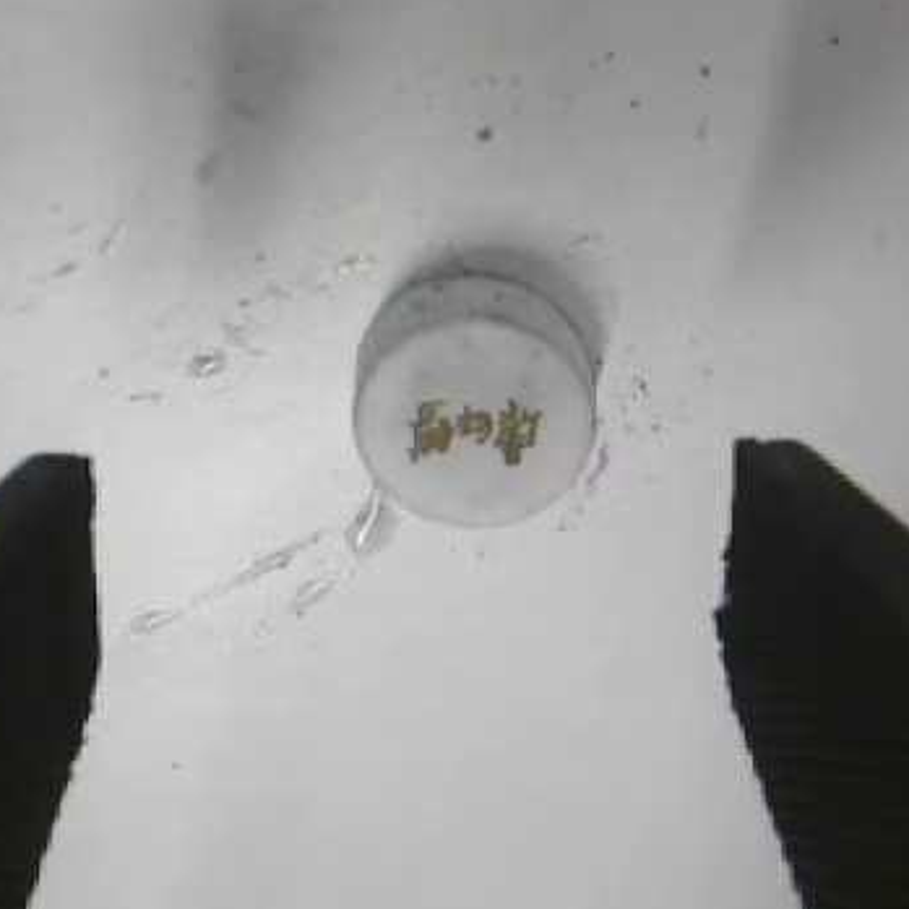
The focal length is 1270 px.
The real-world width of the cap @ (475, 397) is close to 2.8 centimeters.
